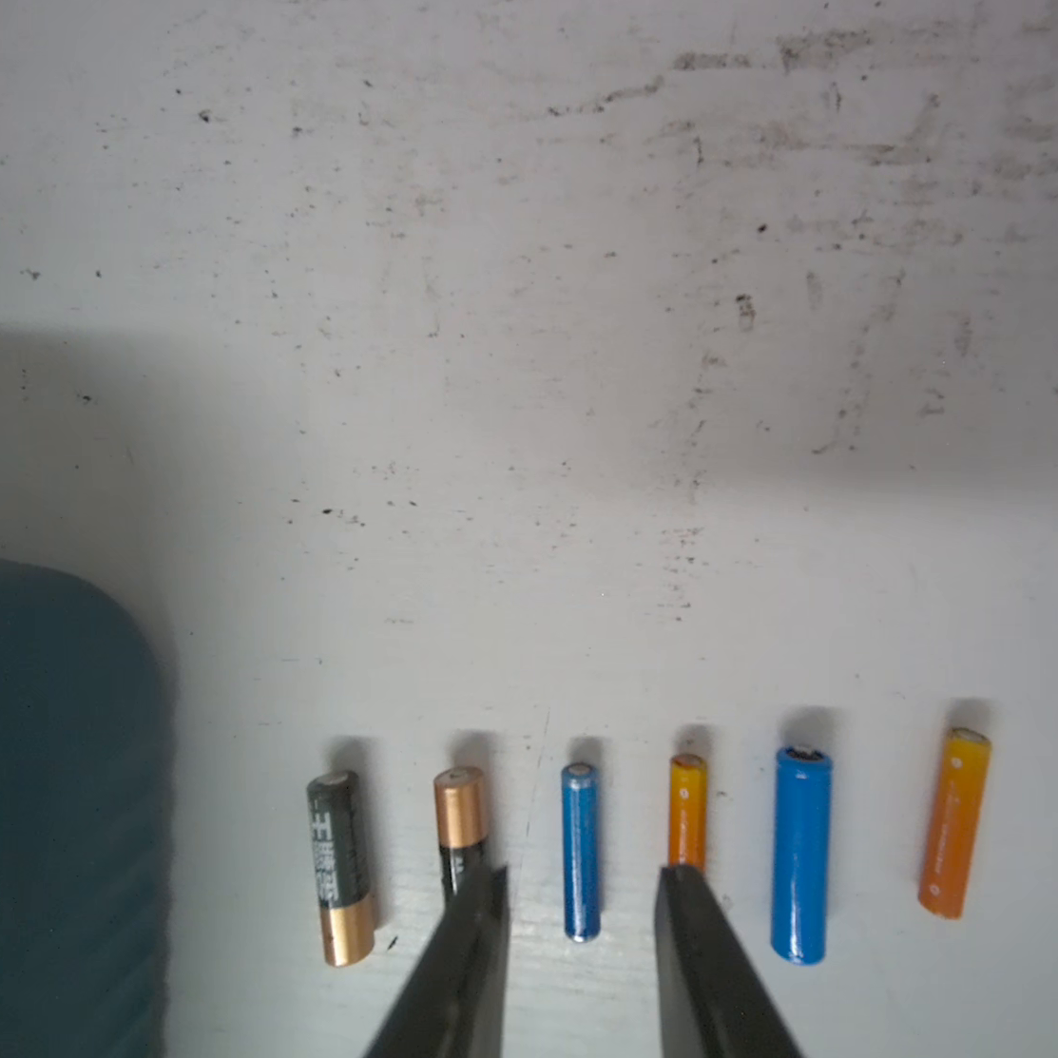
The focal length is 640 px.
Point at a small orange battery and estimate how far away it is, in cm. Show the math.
Position in the image: (968, 747)
Edge pixels: (938, 914), (970, 730)
Span in pixels = √((970 - 938)² + (914 - 730)²) = 187 px
Physical span ≈ 4.5 cm
Depth = focal length × physical span / span in pixels = 640 × 4.5 / 187 = 15.4 cm
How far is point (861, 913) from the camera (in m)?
0.17
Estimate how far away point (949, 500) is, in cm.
16.6
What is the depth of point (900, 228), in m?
0.17
